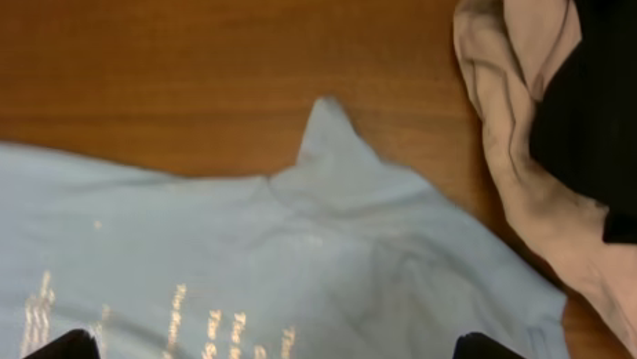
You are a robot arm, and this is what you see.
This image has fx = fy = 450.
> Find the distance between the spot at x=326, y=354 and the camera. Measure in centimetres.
Depth: 32.8 cm.
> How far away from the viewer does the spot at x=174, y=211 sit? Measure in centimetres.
36.0 cm from the camera.
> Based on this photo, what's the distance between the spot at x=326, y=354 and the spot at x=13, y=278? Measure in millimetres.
Somewhere around 277 mm.
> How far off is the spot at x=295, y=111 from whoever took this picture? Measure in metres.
Close to 0.368 m.
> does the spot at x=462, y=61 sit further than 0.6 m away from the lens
No
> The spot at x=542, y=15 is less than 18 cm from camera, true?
No
